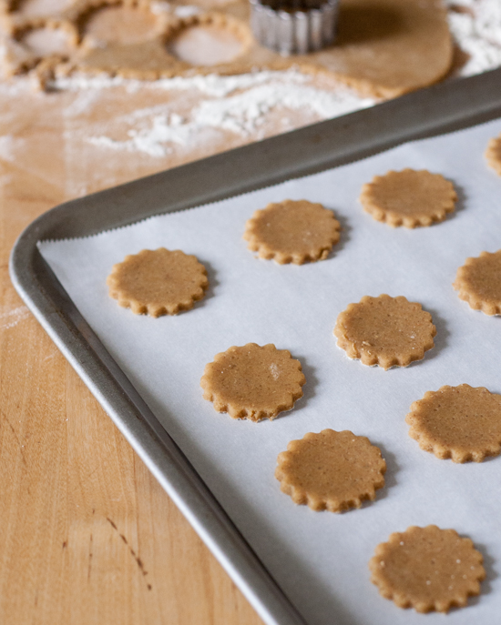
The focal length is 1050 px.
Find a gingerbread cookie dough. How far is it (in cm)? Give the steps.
Pixel: (427, 569)
Opposite edges: (369, 565), (485, 573)
Apparent span = √((485 - 369)² + (573 - 565)²) = 116 px
Physical span ≈ 5.1 cm
Depth = focal length × physical span / apparent span = 1050 × 5.1 / 116 = 46.2 cm
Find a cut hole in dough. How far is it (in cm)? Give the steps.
Pixel: (206, 45)
Opposite edges: (168, 45), (243, 45)
Apparent span = 243 - 168 = 75 px
Physical span ≈ 5.1 cm
Depth = focal length × physical span / apparent span = 1050 × 5.1 / 75 = 71.4 cm
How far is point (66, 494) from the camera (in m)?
0.487
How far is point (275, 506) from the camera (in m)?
0.479
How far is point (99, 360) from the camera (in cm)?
52.3
